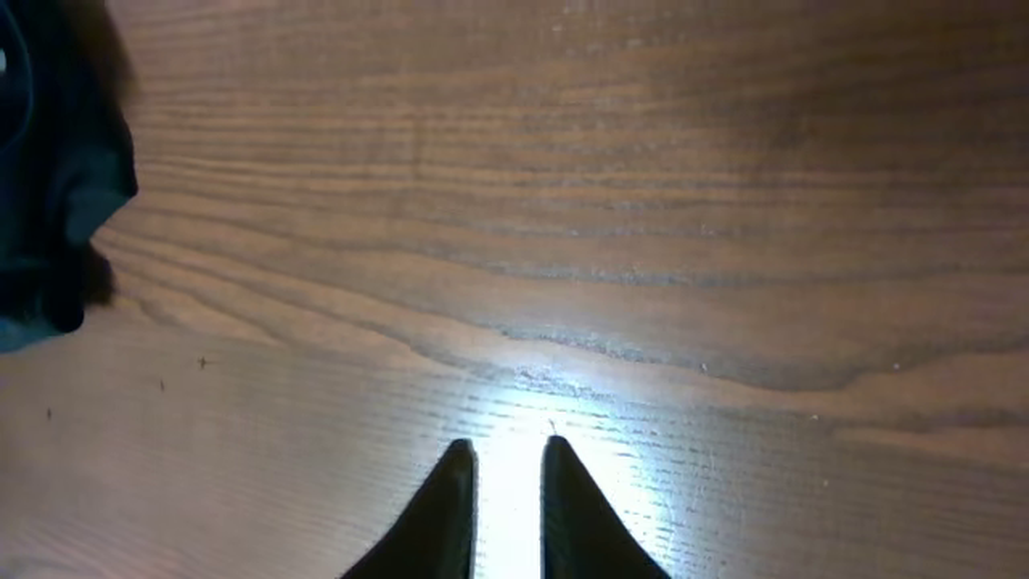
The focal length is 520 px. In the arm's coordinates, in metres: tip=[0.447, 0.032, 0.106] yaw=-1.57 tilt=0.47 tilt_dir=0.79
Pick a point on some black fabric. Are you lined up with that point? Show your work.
Black fabric: pixel (66, 142)
Spot straight below the gripper: (610, 347)
Error right in the image ≈ -0.297 m
Error up in the image ≈ 0.092 m
Image right, in the arm's axes = (cos(yaw), sin(yaw)) = (cos(-1.57), sin(-1.57)) = (0.001, -1.000)
Image up, in the arm's axes = (-sin(yaw), cos(yaw)) = (1.000, 0.001)
Move = error right × image right + error up × image up = -0.297 × (0.001, -1.000) + 0.092 × (1.000, 0.001) = (0.092, 0.297) m
Goal = tip + move = (0.447, 0.032) + (0.092, 0.297) = (0.539, 0.329) m
Distance to move = √(0.092² + 0.297²) = 0.311 m
Lined up (within 0.02 m)? 0.311 ≥ 0.02, so no
